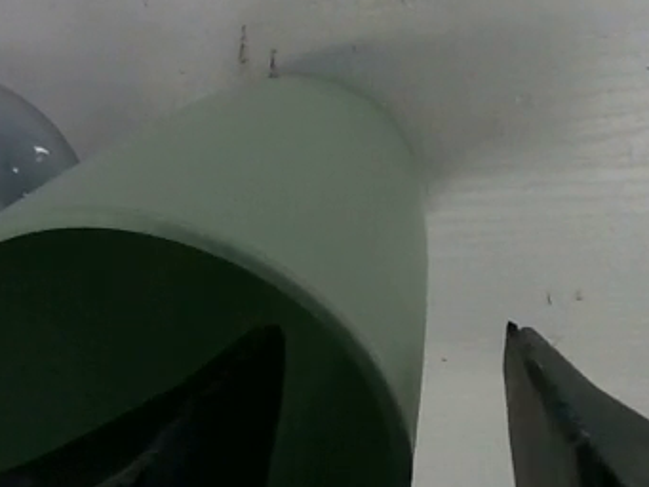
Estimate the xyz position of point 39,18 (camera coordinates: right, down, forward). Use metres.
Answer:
(-0.072, -0.058, 0.201)

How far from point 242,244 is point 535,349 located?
5.7 cm

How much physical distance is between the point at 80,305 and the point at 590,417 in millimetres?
103

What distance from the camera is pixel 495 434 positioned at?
232mm

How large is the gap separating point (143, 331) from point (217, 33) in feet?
0.26

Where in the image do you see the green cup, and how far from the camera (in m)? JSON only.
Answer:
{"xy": [284, 183], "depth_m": 0.119}

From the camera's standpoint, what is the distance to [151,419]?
0.312ft

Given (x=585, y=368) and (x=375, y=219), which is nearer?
(x=375, y=219)

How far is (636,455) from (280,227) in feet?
0.18

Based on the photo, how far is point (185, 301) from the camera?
6.64 inches

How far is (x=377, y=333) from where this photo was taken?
0.11 meters

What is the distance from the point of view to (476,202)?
195 mm

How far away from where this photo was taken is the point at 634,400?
0.21 metres

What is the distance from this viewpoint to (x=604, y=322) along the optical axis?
203mm

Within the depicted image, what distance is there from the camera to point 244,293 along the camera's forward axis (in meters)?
0.17

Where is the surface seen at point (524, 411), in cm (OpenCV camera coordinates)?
(3.3, 2.8, 11.9)

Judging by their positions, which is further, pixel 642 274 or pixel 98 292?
pixel 642 274
